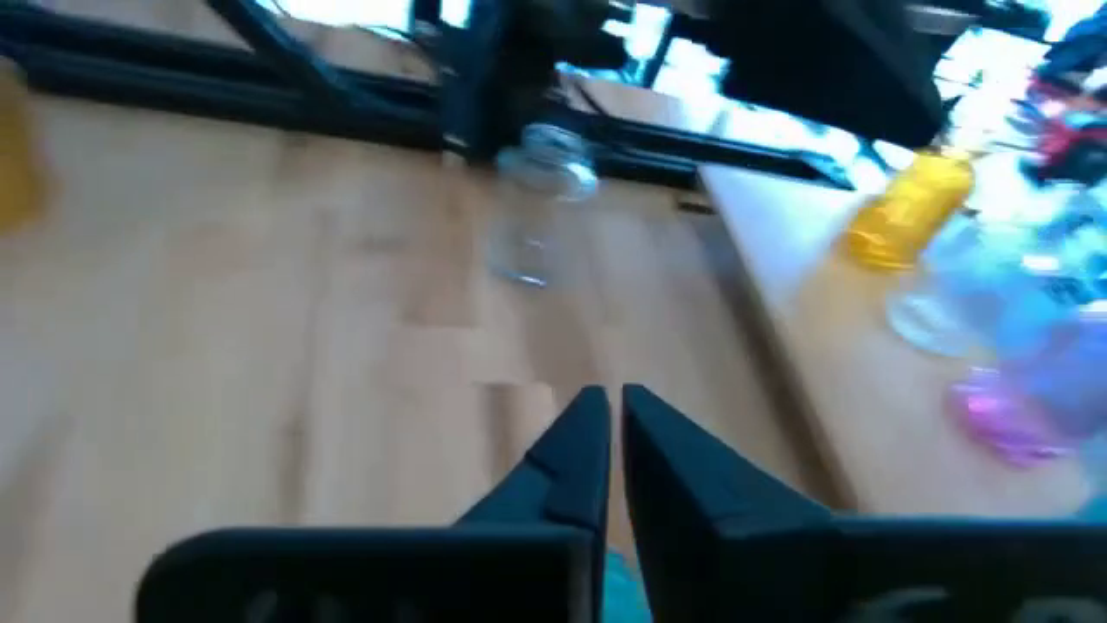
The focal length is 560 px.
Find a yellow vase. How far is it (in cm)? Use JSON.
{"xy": [902, 218], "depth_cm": 43.2}
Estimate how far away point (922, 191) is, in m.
0.417
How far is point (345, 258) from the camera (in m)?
0.359
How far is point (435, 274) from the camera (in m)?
0.374
